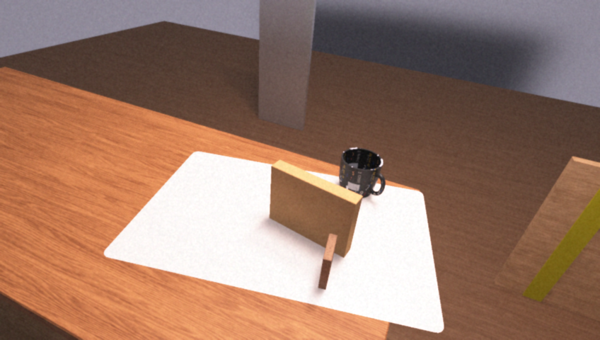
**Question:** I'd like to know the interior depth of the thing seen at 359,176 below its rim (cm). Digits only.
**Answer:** 7.7

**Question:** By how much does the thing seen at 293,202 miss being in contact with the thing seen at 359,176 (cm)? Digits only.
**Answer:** 13.3

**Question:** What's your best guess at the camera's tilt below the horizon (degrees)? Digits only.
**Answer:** 35

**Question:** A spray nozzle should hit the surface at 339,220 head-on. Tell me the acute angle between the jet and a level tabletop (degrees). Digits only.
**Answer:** 0

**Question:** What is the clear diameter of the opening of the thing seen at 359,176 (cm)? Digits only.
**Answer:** 8.5

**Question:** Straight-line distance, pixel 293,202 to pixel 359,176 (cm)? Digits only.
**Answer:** 17.2

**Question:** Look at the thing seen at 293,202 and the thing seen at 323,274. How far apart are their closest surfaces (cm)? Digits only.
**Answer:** 2.4

